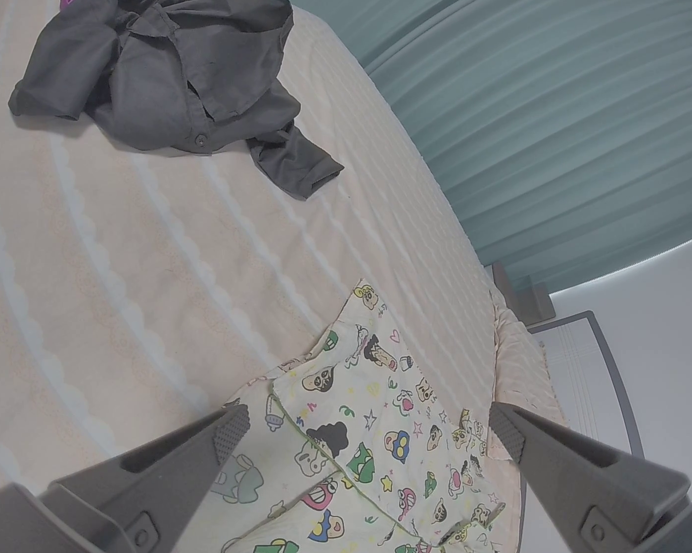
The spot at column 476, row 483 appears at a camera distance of 15.6 in.
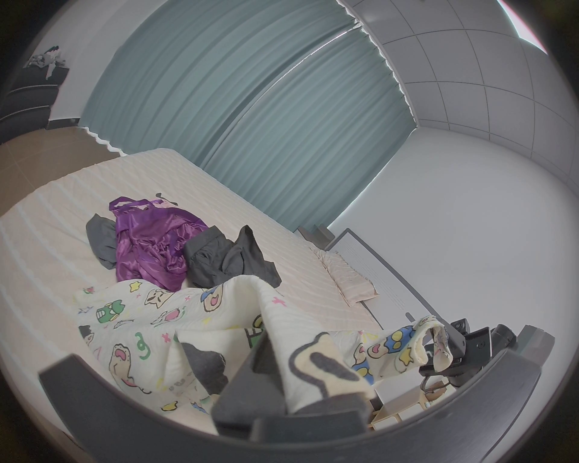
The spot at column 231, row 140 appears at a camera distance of 50.1 in.
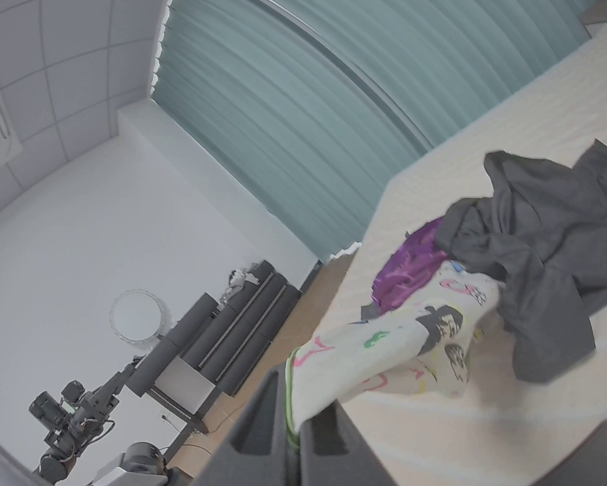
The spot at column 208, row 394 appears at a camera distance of 67.8 in.
